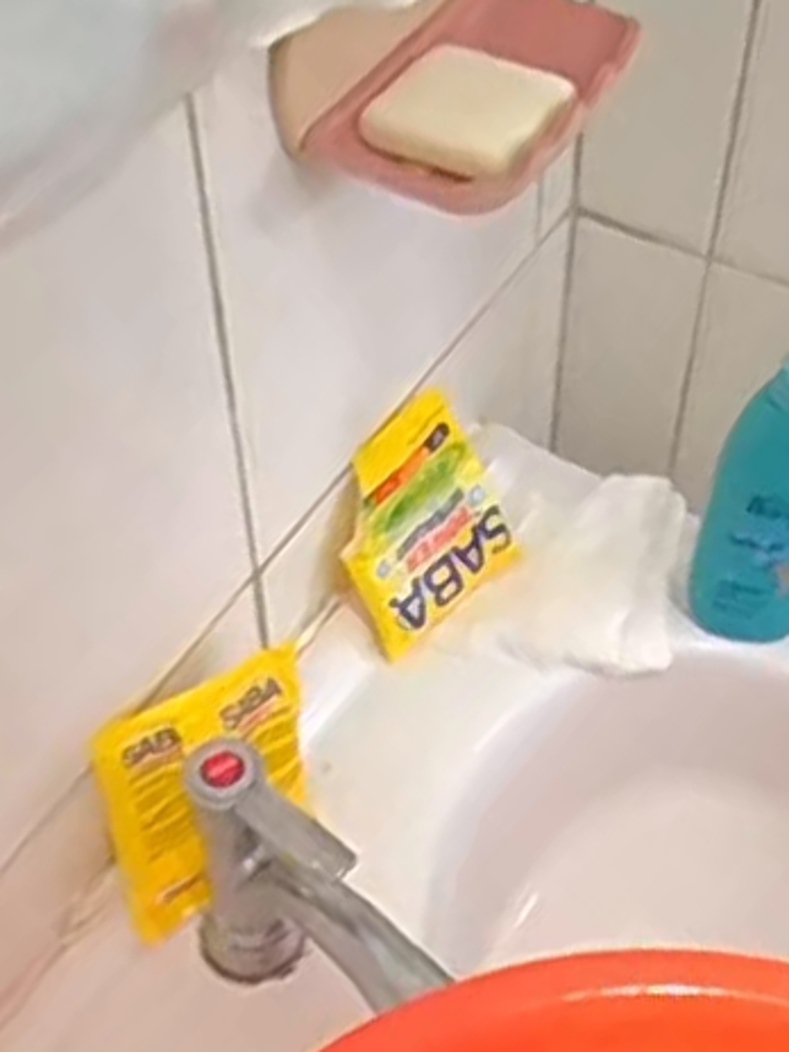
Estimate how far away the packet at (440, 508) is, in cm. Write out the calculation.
Opposite edges: (435, 388), (390, 660)
Actual span ≈ 12.5 cm
Span in the image = √((435 - 390)² + (660 - 388)²) = 276 px
Focal length ≈ 1480 px
Depth = focal length · actual span / span in the image = 1480 · 12.5 / 276 = 67.0 cm
